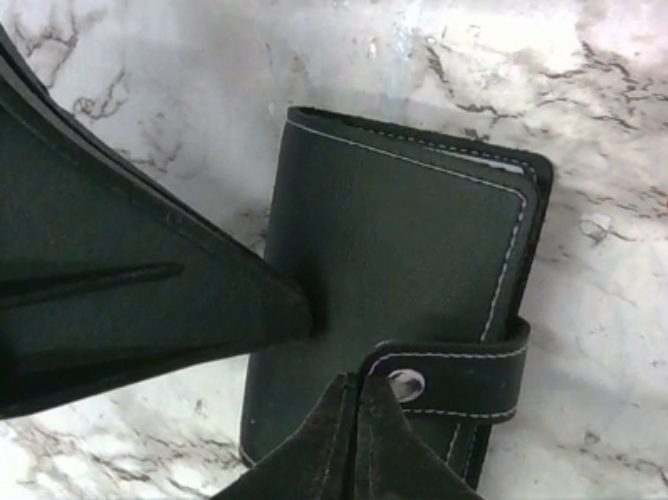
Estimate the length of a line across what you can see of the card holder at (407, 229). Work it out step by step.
Physical size ≈ 5.8 cm
Opposite edges: (303, 288), (523, 322)
Apparent size = √((523 − 303)² + (322 − 288)²) = 223 px
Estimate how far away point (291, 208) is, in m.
0.17
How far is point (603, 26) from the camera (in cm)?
15.2
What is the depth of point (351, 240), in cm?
16.4
